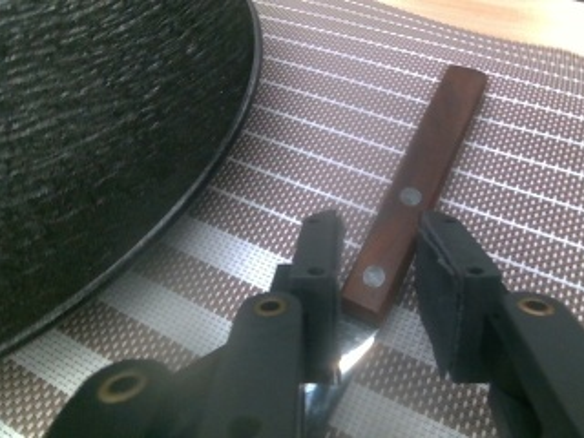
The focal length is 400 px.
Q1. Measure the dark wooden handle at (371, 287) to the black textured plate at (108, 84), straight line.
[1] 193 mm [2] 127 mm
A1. 2

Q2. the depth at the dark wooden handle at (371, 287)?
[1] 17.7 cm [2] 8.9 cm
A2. 2

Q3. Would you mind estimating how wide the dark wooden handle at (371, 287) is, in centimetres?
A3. 1.2 cm

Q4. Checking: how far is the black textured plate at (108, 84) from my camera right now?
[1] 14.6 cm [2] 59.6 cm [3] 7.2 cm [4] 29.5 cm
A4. 1

